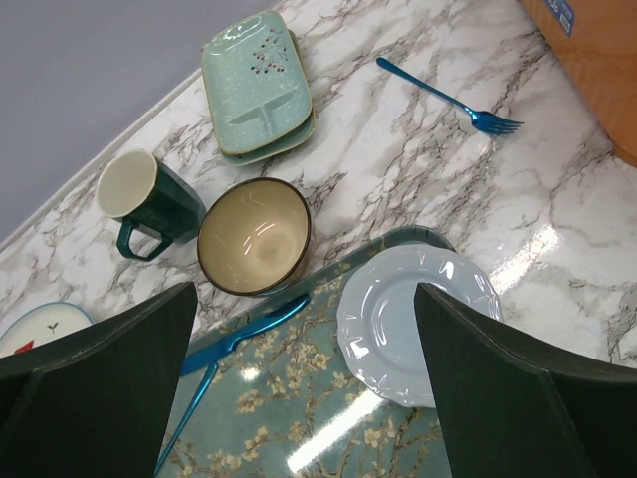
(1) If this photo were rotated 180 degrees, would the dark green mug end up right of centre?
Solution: yes
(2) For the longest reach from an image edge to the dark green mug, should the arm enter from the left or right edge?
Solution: right
